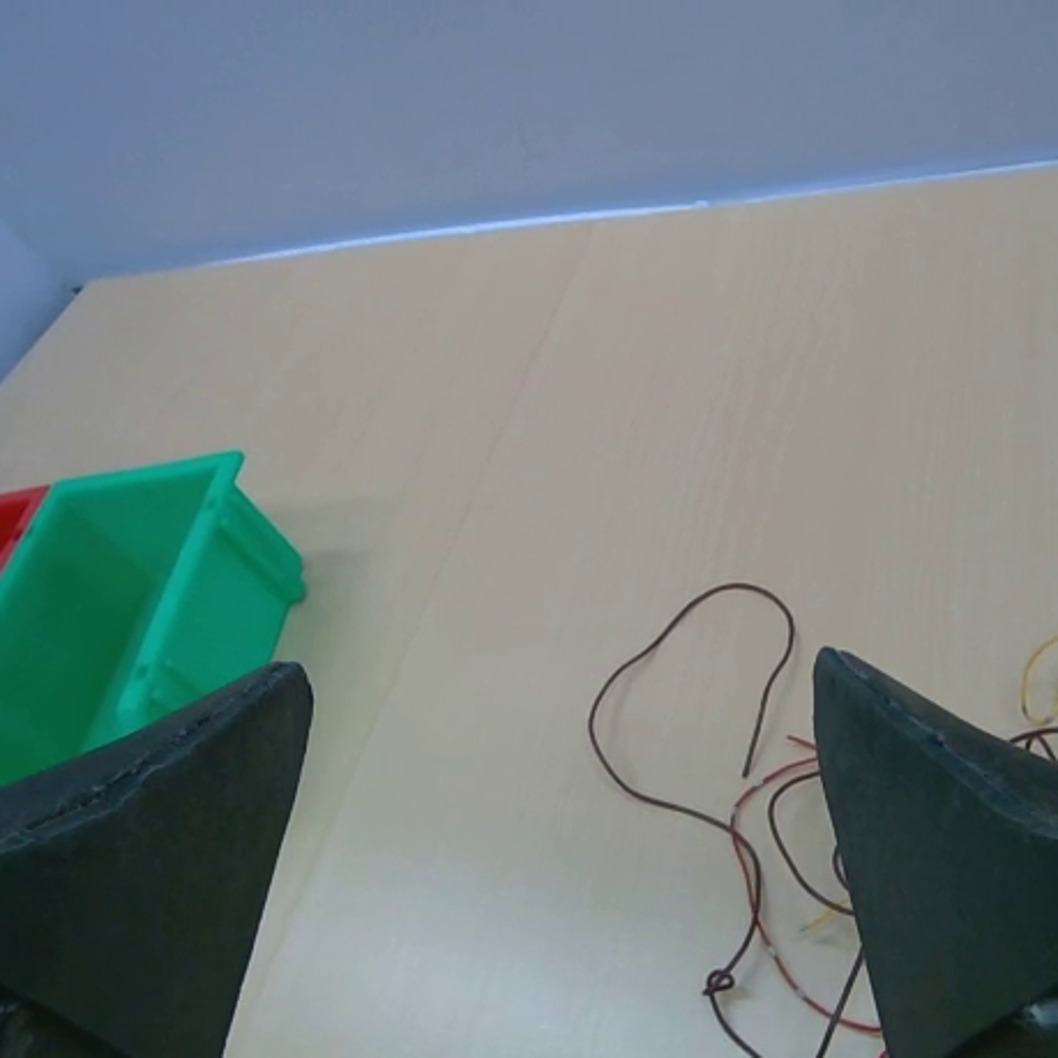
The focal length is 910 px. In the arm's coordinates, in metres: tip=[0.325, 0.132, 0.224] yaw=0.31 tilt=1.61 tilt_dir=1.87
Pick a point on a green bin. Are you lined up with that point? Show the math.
Green bin: at (127, 542)
Where the gripper would land if it went straight down: (778, 1022)
Gap right in the image ≈ -0.308 m
Gap up in the image ≈ 0.253 m
Image right, in the arm's axes = (cos(yaw), sin(yaw)) = (cos(0.31), sin(0.31)) = (0.952, 0.305)
Image up, in the arm's axes = (-sin(yaw), cos(yaw)) = (-0.305, 0.952)
Move = gap right * image right + gap up * image up = -0.308 * (0.952, 0.305) + 0.253 * (-0.305, 0.952) = (-0.370, 0.147) m
New position = tip + move = (0.325, 0.132) + (-0.370, 0.147) = (-0.045, 0.279) m
Length of the move = sqrt((-0.370)^2 + 0.147^2) = 0.398 m
Lined up (within 0.02 m)? 0.398 >= 0.02, so no
